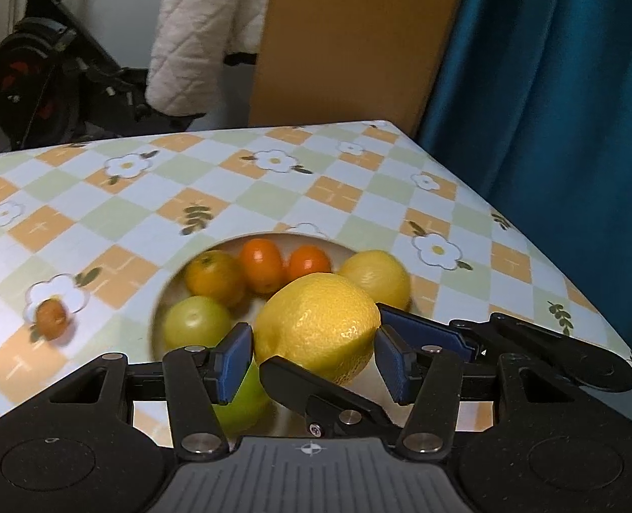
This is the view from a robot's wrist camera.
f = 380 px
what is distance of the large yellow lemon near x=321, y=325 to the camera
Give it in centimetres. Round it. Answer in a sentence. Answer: I'd say 14 cm.
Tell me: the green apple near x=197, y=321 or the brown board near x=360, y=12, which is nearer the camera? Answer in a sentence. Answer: It looks like the green apple is nearer.
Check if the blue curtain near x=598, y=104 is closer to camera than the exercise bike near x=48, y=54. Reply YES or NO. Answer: YES.
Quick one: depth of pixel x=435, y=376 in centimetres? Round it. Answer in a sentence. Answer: It's 9 cm away.
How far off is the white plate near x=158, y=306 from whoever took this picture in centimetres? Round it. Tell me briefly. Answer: Roughly 24 cm from the viewpoint.
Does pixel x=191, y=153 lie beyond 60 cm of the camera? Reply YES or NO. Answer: NO.
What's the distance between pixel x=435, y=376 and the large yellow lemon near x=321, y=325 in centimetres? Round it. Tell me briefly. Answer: ~6 cm
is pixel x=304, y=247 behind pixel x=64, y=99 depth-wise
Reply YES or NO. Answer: NO.
